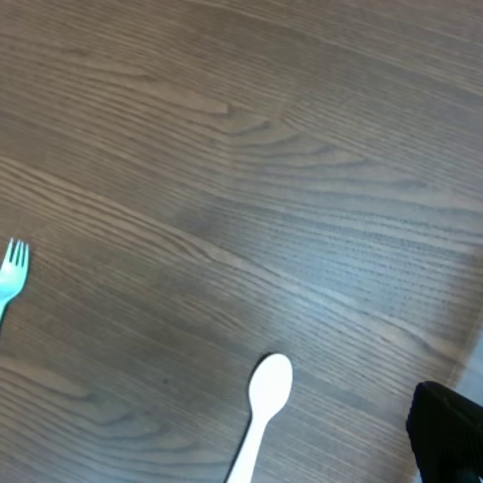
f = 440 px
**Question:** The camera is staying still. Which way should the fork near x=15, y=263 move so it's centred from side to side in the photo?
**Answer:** Right

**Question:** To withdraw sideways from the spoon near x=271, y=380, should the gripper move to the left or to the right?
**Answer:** Left

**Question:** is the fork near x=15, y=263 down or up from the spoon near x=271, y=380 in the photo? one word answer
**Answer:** Up

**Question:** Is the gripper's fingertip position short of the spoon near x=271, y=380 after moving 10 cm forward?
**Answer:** Yes

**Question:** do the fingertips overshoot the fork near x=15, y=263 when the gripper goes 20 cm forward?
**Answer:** No

